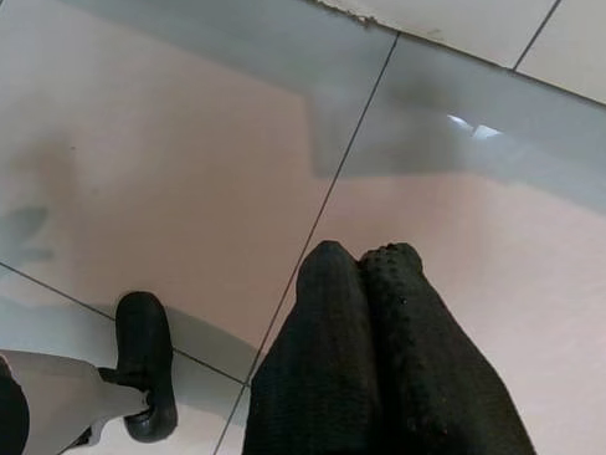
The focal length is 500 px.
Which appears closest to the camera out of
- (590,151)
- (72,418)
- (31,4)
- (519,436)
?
(519,436)

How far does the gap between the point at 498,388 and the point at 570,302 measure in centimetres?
62.1

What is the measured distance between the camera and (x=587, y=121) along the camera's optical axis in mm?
604

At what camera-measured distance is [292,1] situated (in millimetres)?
680

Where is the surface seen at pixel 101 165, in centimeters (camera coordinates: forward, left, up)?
(71.6, 28.4, 8.7)

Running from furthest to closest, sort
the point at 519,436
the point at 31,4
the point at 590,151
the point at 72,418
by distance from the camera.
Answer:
the point at 31,4 > the point at 590,151 > the point at 72,418 > the point at 519,436

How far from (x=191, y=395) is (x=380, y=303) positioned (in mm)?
648

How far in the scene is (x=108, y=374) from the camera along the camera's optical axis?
1.832 feet

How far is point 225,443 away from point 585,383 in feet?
1.510

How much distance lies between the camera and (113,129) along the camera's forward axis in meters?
0.719

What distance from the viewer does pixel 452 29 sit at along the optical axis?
53.1cm

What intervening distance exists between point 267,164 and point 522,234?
0.340m

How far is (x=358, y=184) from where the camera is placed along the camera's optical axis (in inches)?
25.44

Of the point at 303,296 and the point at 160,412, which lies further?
the point at 160,412

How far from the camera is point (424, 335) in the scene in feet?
0.211

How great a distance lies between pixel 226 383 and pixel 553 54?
546 millimetres

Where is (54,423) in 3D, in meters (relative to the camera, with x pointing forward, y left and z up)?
(0.433, 0.213, -0.168)

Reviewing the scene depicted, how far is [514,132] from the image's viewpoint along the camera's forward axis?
616 mm

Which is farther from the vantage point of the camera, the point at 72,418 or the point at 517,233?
the point at 517,233

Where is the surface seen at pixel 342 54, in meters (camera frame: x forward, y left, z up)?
(0.662, -0.052, 0.231)

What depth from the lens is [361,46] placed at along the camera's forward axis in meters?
0.657

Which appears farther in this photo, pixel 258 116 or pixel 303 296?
pixel 258 116

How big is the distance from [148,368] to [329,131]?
0.381 meters
